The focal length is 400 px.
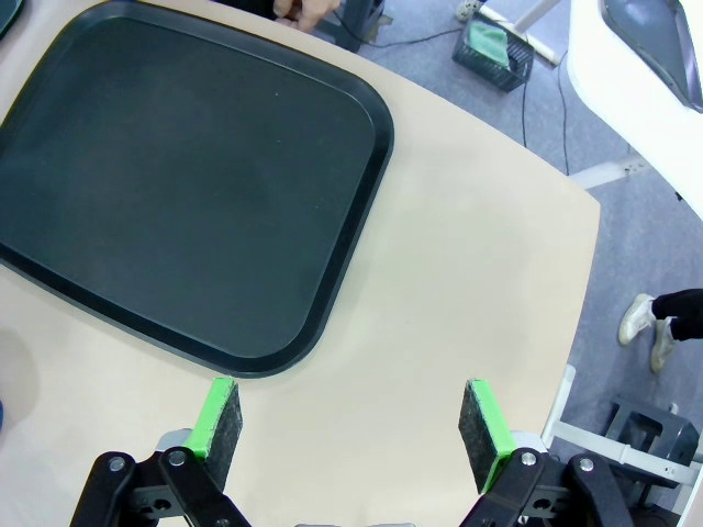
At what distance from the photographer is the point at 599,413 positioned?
1.435m

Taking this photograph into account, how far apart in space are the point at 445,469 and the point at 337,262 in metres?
0.217

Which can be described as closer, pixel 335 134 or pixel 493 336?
pixel 335 134

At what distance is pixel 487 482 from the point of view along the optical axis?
0.098 meters

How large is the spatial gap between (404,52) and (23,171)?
55.62 inches

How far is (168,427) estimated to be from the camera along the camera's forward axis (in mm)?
279

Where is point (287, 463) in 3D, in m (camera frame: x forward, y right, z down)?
(0.301, -0.054, 0.158)

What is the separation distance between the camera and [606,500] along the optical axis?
71 millimetres

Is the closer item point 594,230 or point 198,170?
point 198,170

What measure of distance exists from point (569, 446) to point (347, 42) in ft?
5.849

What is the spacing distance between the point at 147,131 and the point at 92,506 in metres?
0.299

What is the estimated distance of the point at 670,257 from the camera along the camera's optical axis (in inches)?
63.92

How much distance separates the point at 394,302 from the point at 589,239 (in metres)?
0.248

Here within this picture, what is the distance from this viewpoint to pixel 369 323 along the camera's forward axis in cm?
32.4

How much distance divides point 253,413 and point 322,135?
0.772 ft

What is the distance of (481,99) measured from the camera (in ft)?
4.616

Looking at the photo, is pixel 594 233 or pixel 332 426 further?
pixel 594 233

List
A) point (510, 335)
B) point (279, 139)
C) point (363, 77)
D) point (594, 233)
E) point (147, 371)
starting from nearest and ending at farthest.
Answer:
point (147, 371), point (279, 139), point (363, 77), point (510, 335), point (594, 233)

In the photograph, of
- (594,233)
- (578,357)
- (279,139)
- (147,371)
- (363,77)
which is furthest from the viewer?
(578,357)

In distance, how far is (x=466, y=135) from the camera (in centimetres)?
35.7

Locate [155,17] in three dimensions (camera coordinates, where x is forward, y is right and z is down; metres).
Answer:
(0.283, -0.185, -0.241)

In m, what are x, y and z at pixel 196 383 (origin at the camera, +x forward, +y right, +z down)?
(0.288, -0.123, 0.087)

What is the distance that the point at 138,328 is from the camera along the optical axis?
268mm
